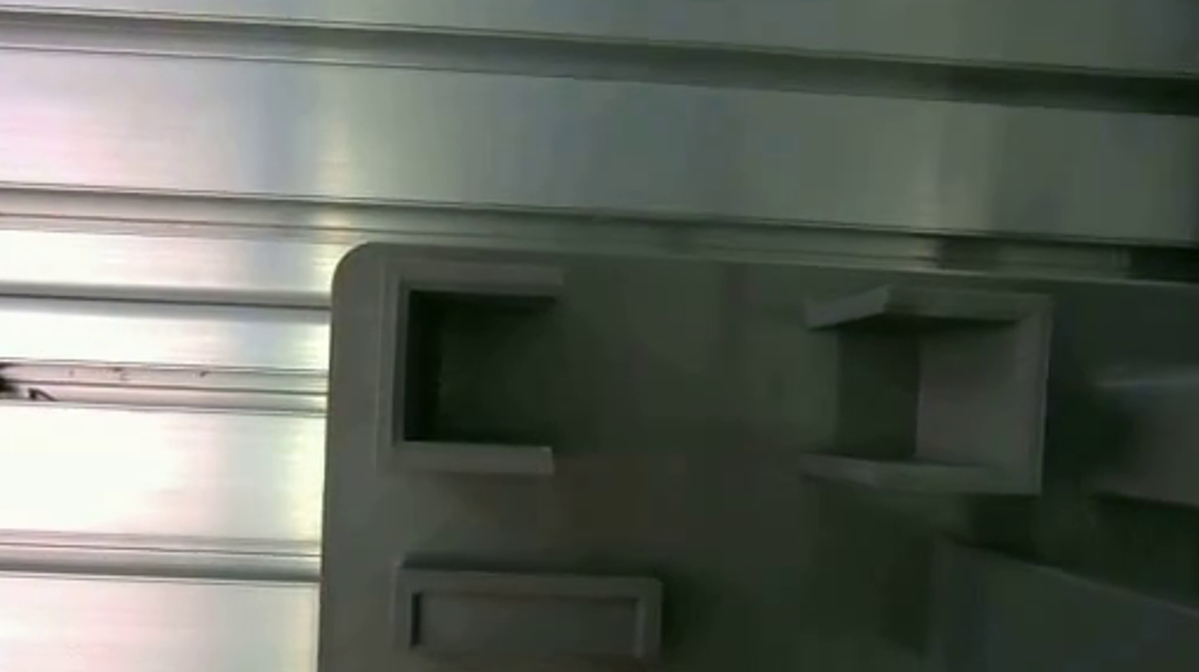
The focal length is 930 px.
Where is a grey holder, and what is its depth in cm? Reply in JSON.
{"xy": [939, 367], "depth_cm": 20.3}
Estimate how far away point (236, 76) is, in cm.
21.1
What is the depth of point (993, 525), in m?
0.215
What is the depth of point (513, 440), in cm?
21.0
